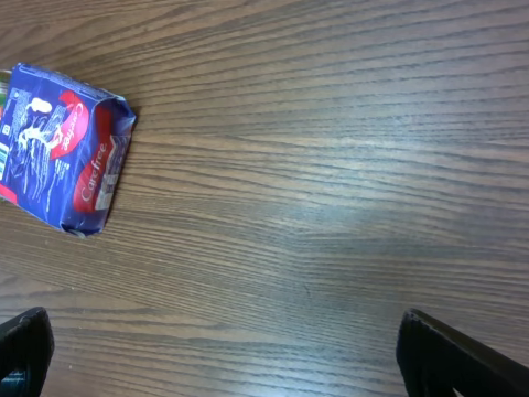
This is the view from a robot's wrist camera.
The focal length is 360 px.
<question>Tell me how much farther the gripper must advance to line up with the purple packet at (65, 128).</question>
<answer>About 22.5 centimeters.</answer>
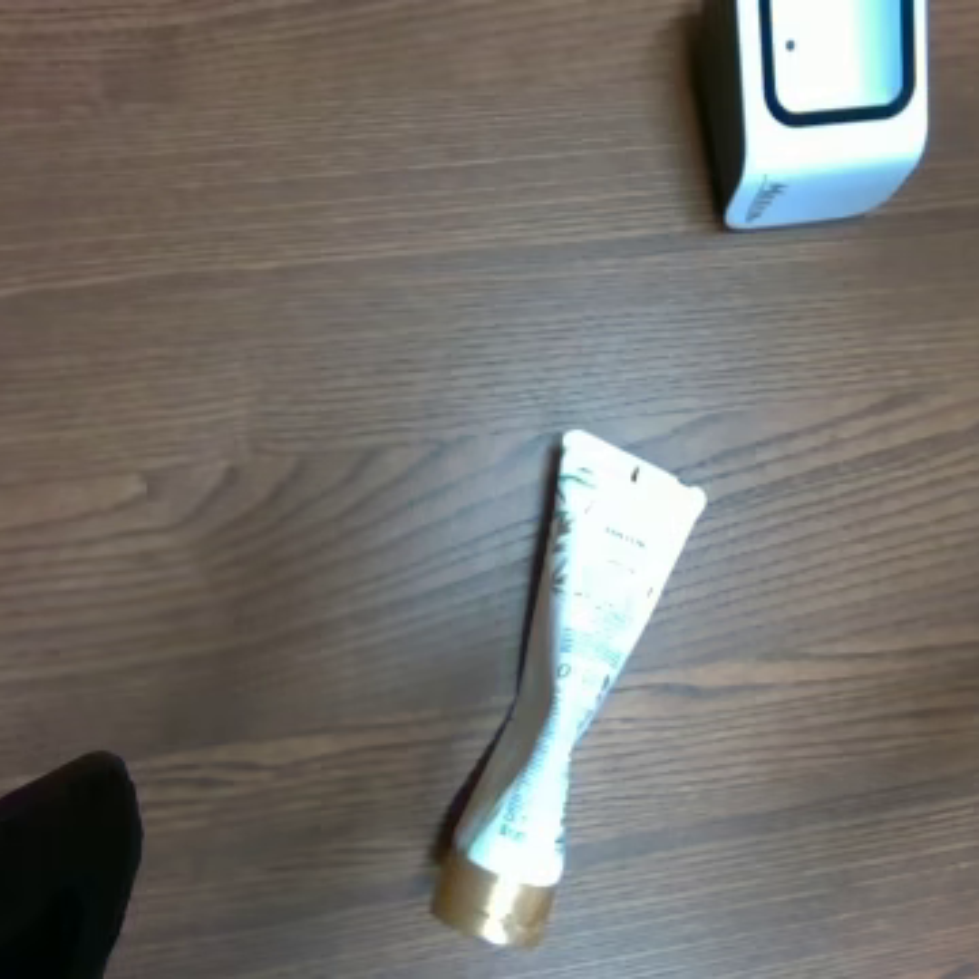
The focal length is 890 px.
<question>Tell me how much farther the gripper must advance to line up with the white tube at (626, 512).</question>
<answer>About 27.8 centimeters.</answer>
